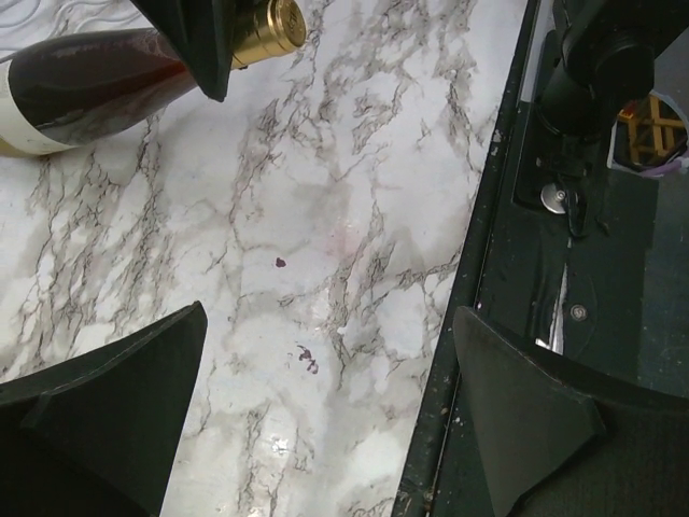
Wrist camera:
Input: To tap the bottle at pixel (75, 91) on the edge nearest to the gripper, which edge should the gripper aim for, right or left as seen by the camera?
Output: right
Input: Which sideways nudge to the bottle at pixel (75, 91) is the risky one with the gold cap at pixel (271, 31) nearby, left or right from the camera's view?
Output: right
